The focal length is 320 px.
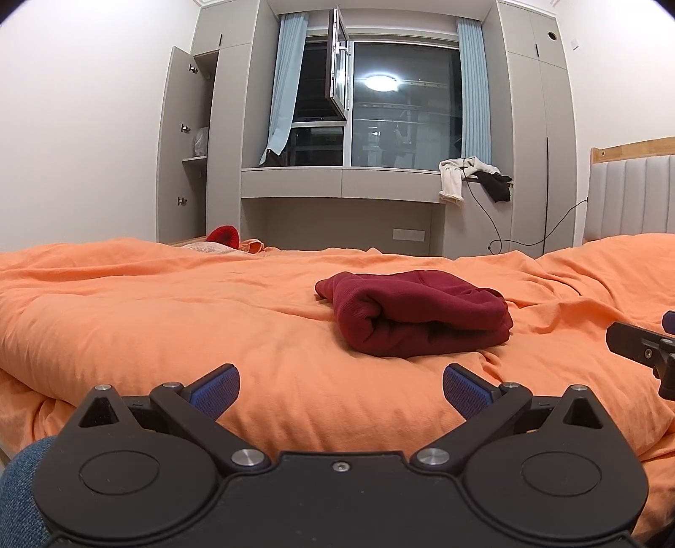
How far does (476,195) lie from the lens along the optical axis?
1806 millimetres

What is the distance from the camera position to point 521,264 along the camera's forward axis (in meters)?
0.70

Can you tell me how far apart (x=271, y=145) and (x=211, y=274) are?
1.73 meters

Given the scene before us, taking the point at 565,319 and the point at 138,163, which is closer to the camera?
the point at 565,319

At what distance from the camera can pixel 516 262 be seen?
72.5cm

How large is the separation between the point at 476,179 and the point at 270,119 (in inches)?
62.60

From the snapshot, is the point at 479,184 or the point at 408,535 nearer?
the point at 408,535

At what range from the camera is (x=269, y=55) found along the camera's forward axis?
192.8 cm

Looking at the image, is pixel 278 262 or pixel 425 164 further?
pixel 425 164

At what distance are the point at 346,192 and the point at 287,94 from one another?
1031 millimetres

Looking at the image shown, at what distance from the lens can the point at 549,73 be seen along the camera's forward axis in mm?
1487

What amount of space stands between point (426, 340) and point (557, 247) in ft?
6.83

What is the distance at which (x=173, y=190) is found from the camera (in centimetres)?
186.7

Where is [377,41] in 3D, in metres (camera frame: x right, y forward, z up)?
(0.296, 2.139, 2.223)

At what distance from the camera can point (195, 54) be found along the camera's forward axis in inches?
65.85

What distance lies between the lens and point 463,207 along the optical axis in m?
1.83

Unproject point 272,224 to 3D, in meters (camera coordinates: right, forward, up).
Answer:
(-0.567, 2.421, 0.531)

